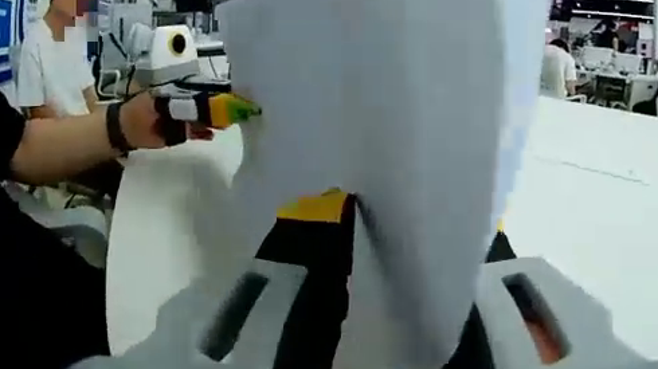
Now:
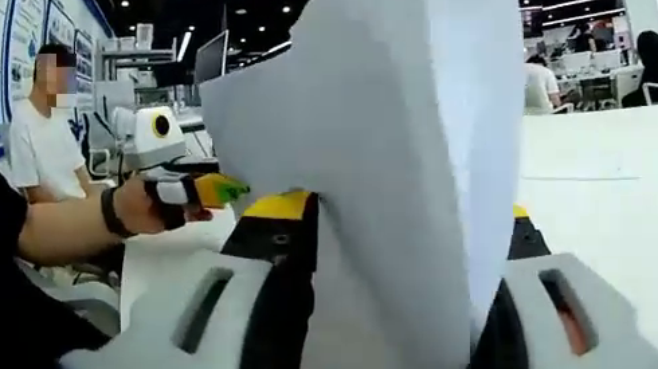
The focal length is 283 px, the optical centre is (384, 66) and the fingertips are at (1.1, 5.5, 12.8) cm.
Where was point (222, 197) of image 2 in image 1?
[231, 117]
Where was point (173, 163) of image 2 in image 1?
[185, 81]
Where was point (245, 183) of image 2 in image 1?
[256, 104]
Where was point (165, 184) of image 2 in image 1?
[178, 101]
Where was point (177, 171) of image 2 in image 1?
[189, 88]
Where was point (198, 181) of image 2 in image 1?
[211, 100]
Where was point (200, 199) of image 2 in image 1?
[211, 118]
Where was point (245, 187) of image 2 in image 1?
[256, 108]
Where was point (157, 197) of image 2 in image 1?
[167, 113]
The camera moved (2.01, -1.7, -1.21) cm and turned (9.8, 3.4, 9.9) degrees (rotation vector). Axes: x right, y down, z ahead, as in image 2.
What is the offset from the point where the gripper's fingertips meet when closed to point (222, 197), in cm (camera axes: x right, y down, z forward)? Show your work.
In image 1: (231, 117)
Lens distortion: too large to triangulate
Estimated depth ≈ 20.1 cm
Right of the camera ≈ -14.4 cm
Down from the camera ≈ 11.7 cm
From the fingertips = (right, down, depth) - fingertips = (-14.4, 11.7, 20.1) - (1.1, 5.5, 12.8) = (-15.5, 6.2, 7.3) cm
If I closed now, would that point be between the fingertips? no
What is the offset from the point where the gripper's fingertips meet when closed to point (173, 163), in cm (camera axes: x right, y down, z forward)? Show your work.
In image 1: (185, 81)
Lens distortion: too large to triangulate
Estimated depth ≈ 23.3 cm
Right of the camera ≈ -23.0 cm
Down from the camera ≈ 10.6 cm
From the fingertips = (right, down, depth) - fingertips = (-23.0, 10.6, 23.3) - (1.1, 5.5, 12.8) = (-24.1, 5.1, 10.5) cm
If I closed now, would that point be between the fingertips? no
